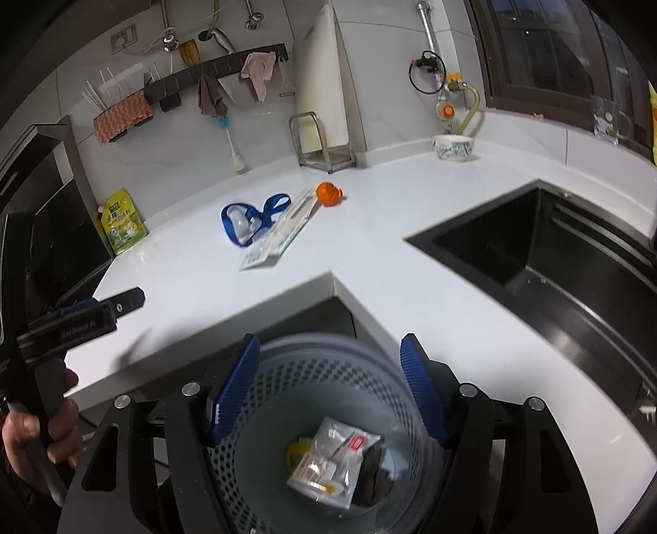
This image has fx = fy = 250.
camera to the yellow-green pouch at 123,222 distance pls
Measure in m. Just the number.
0.566

Is the orange peel at 329,194 less than 0.26 m away from where the picture was taken?
no

Depth order question: does the black sink at 534,247 come after the wrapper at 279,238 going away from the camera?
yes

Depth check: which is nearer the camera, the blue ribbon at 246,222 or the perforated grey bin at 288,378?
perforated grey bin

How far from the camera would you say the bottle brush at 236,156 is? Measure in m. Just the number.
0.659

Of point 464,333 and the patterned bowl at 454,148, which lies nearer to the camera?
point 464,333

Order point 270,449 and the metal rack at 325,144 by distance to the camera: which is closest?
point 270,449

